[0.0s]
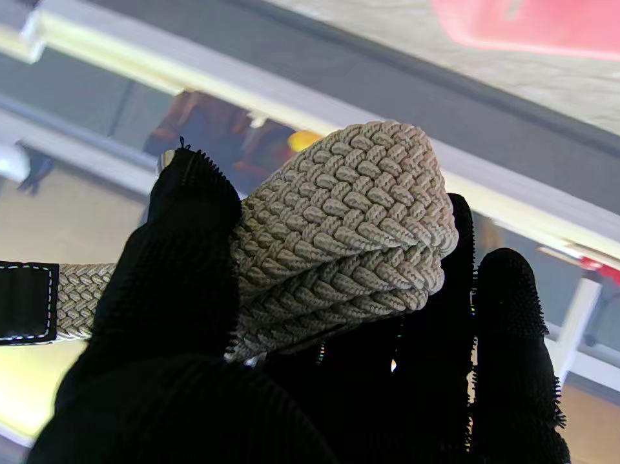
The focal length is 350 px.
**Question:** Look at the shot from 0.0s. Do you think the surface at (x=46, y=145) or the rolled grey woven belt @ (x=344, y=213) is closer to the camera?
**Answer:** The rolled grey woven belt @ (x=344, y=213).

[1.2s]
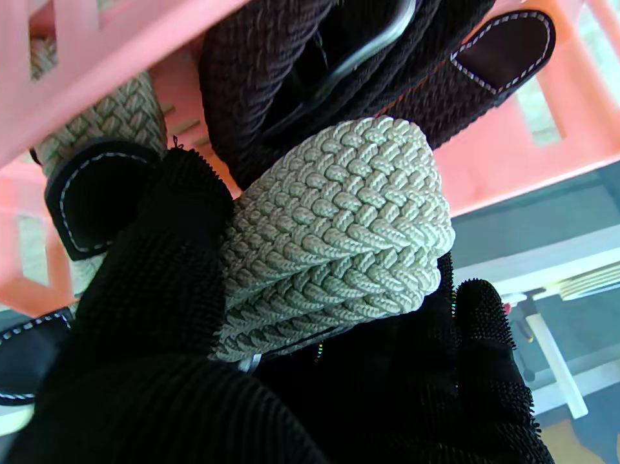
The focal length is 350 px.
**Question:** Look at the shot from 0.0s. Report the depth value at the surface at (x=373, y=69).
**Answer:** 0.439 metres.

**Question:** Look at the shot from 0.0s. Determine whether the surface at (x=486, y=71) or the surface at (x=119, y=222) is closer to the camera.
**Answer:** The surface at (x=486, y=71).

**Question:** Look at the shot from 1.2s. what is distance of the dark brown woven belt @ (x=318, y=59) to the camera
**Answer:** 0.109 metres.

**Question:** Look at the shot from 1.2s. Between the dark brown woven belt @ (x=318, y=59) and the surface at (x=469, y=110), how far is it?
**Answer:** 0.068 metres.

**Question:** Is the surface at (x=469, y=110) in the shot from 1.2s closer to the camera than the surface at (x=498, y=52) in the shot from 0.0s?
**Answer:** Yes.

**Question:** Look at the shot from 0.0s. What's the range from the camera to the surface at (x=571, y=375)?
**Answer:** 0.395 metres.

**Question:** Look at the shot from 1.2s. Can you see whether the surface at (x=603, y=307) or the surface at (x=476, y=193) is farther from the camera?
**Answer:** The surface at (x=603, y=307).

